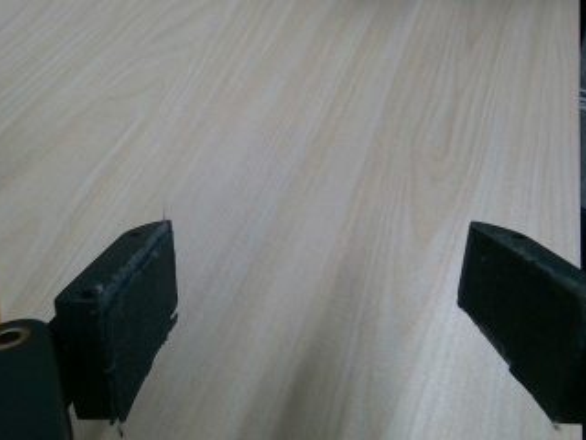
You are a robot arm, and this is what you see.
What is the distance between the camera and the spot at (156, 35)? approx. 25.0 centimeters
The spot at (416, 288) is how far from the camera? approx. 16.9 centimeters
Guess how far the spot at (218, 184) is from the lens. approx. 19.2 centimeters
